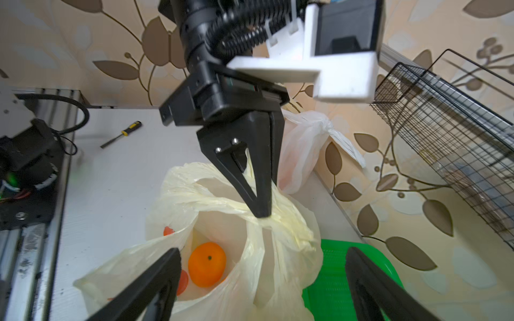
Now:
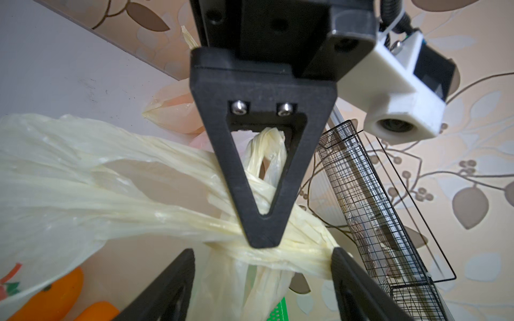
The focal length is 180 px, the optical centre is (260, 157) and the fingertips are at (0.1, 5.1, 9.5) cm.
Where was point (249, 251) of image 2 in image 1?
[255, 219]
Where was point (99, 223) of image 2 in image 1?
[196, 205]
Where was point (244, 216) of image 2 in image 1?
[245, 200]
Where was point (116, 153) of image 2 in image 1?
[200, 176]
